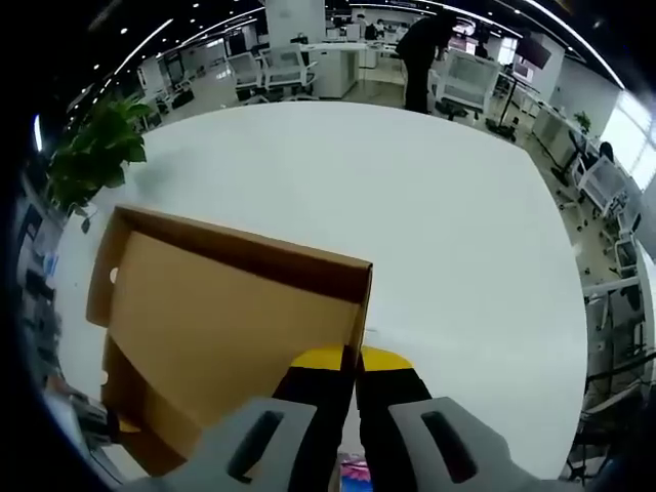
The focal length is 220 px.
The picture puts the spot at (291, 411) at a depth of 0.055 metres.
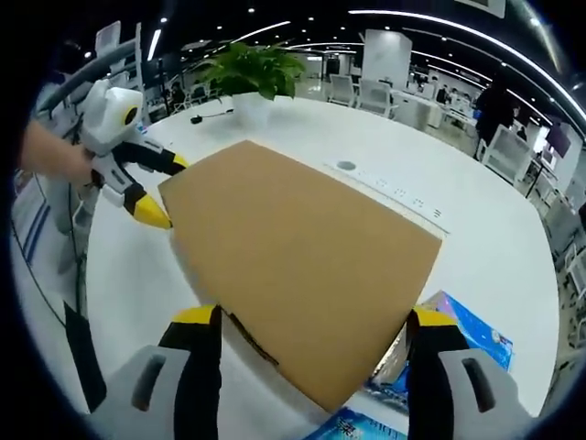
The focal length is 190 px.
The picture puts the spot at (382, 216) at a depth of 0.152 metres.
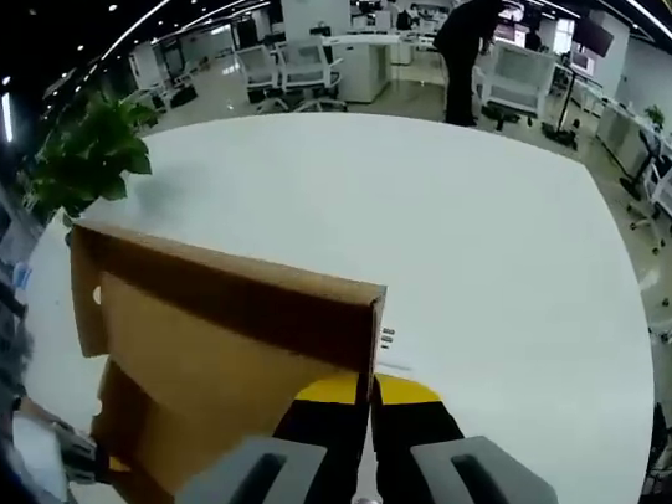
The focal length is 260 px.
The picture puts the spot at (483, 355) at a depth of 0.259 metres.
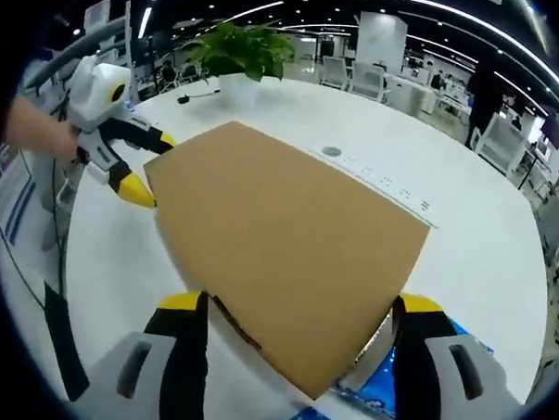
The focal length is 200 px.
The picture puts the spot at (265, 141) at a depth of 0.218 metres.
